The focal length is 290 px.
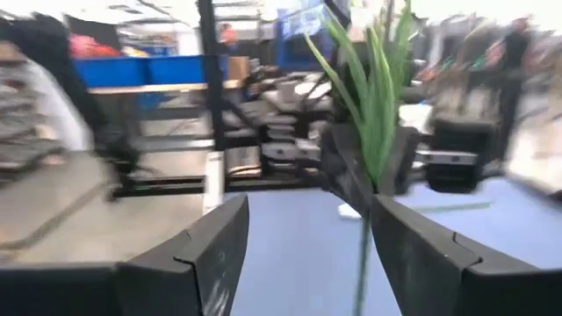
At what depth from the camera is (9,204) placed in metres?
2.433

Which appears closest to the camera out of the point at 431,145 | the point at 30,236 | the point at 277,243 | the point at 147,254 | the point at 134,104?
the point at 147,254

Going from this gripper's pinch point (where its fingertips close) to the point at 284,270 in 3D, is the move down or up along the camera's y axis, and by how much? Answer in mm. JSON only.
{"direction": "down", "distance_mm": 153}

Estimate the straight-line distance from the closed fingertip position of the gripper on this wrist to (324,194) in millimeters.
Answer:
575

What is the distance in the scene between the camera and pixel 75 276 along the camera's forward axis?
0.111 feet

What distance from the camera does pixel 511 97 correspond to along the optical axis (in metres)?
2.205

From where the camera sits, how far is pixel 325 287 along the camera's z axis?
0.403 metres

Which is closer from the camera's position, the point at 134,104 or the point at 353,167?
the point at 353,167

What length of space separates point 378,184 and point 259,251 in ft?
1.135

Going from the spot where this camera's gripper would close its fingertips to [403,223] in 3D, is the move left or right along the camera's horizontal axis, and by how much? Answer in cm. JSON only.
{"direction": "right", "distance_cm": 2.3}

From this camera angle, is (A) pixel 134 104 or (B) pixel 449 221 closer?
(B) pixel 449 221

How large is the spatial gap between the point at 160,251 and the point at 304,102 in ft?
3.456

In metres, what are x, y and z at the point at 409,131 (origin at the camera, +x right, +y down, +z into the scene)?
(0.093, -0.021, 0.212)

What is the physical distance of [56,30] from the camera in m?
0.602

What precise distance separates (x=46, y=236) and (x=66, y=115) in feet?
6.638

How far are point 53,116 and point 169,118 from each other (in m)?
1.690

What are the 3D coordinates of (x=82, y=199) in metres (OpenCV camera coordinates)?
(-1.798, 0.356, 2.498)

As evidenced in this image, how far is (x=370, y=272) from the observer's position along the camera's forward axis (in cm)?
42.9

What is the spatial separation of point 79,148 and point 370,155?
428.4 centimetres

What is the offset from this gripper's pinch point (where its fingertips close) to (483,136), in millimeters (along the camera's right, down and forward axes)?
(146, -37, 113)

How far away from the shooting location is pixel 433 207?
604 millimetres

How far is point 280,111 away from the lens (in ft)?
3.559

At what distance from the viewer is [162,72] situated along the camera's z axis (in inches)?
79.17

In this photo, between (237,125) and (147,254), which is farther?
(237,125)

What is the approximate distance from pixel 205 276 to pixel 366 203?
139mm

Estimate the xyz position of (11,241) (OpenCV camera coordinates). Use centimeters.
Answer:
(-186.1, 55.9, 191.3)

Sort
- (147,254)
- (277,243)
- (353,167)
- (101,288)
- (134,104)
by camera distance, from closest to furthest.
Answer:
1. (101,288)
2. (147,254)
3. (353,167)
4. (277,243)
5. (134,104)
